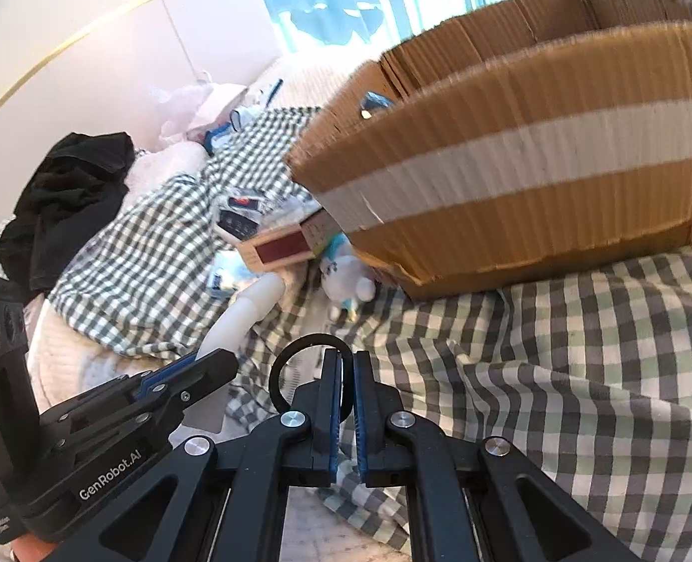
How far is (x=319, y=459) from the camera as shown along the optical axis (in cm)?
7.0

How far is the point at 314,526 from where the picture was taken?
0.15 meters

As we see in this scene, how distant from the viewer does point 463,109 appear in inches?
3.95

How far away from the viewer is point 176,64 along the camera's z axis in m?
0.64

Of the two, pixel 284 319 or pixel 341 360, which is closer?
pixel 341 360

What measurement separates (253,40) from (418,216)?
3.405 feet

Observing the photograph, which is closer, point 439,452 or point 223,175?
point 439,452

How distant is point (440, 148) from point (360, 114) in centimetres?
13.6

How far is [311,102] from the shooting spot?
53.0 cm

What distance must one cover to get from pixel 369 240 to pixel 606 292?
0.14m

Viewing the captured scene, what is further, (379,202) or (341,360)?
(379,202)

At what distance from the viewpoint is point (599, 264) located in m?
0.14

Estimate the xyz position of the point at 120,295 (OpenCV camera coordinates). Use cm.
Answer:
(-26.5, 1.7, 29.3)

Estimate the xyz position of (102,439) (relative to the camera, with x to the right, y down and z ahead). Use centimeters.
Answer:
(-9.7, 6.4, 8.2)

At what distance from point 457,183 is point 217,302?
288 mm

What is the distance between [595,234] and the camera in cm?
12.0

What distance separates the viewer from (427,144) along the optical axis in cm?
11.8

